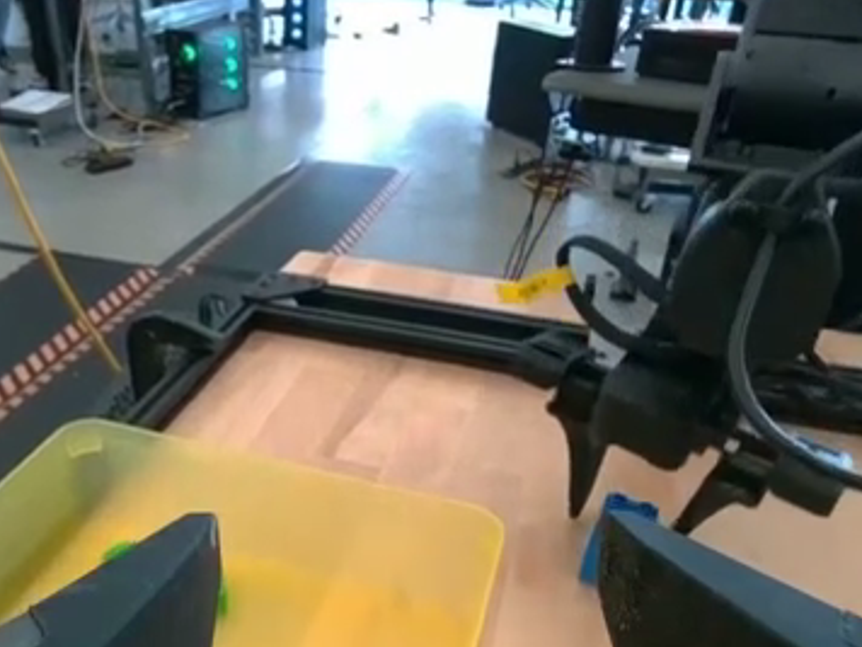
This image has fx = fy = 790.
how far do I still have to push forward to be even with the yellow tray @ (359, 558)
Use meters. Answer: 0.284
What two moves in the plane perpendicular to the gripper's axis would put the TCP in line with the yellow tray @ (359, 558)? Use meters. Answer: 0.002 right, 0.162 down
